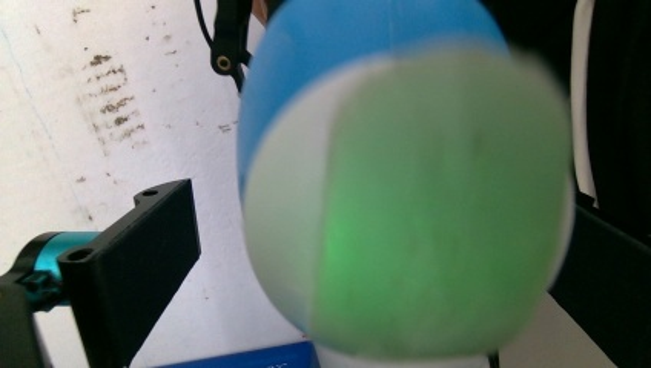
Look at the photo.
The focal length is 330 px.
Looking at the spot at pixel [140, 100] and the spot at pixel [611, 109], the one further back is the spot at pixel [611, 109].
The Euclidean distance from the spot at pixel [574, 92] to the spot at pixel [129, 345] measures 375 mm.
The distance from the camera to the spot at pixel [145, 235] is 72 mm.
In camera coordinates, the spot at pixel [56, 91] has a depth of 248 mm.
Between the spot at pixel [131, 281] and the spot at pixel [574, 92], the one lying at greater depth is the spot at pixel [574, 92].
